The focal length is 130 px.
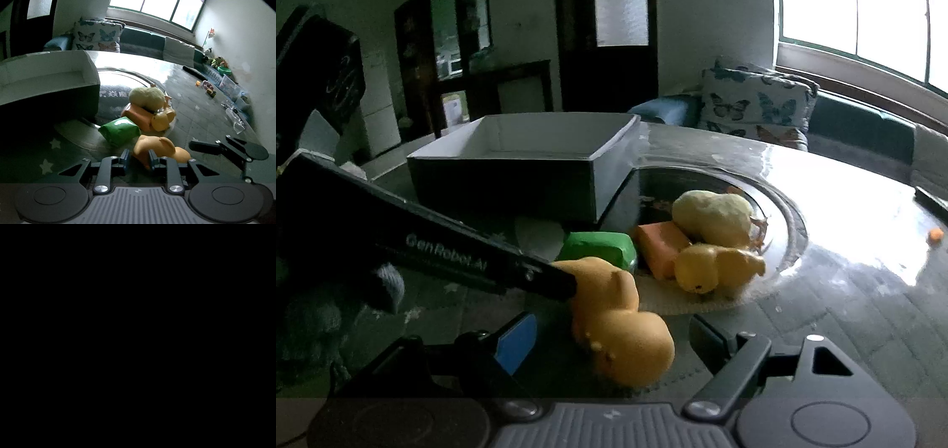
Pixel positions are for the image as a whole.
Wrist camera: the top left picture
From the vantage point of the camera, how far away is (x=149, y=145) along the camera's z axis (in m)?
0.171

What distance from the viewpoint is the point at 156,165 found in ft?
0.363

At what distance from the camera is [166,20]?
2.092m

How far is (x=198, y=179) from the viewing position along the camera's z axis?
0.063m

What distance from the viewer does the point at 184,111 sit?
0.343 metres

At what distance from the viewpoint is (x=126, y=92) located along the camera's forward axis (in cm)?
33.2

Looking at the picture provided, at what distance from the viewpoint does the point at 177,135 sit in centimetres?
26.5

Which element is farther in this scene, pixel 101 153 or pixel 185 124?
pixel 185 124

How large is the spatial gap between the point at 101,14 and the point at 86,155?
1.972 meters

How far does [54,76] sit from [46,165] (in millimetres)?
251

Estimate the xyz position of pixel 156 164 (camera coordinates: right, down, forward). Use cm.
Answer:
(1.6, 4.0, 11.2)

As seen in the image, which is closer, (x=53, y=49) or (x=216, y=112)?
(x=216, y=112)

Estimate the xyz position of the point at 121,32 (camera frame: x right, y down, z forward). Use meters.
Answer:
(-0.229, -1.203, 1.437)

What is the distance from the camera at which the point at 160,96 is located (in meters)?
0.265

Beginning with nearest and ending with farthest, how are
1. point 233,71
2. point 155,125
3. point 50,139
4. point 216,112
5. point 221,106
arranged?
point 50,139, point 155,125, point 216,112, point 221,106, point 233,71

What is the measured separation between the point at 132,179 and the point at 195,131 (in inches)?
7.83

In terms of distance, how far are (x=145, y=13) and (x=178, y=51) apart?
119.7cm
